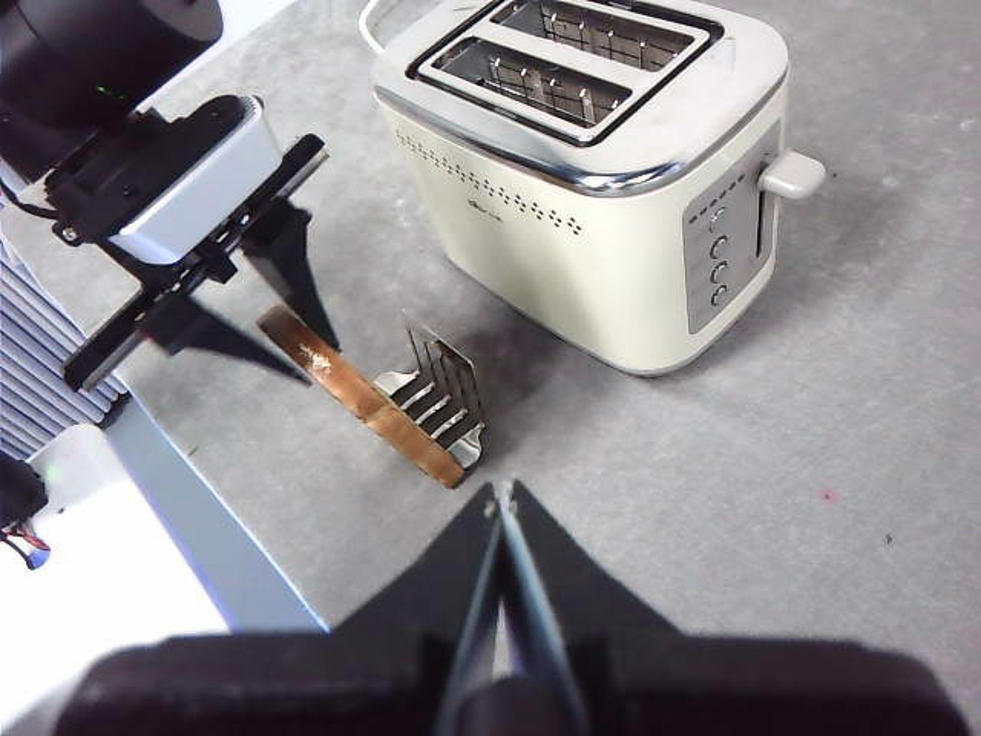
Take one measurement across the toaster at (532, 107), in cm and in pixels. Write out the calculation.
Actual span ≈ 27.8 cm
Endpoints: (400, 35), (776, 242)
Span in pixels = √((776 − 400)² + (242 − 35)²) = 429 px
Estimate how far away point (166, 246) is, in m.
0.278
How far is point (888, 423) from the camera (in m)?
0.415
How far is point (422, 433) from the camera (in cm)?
41.4
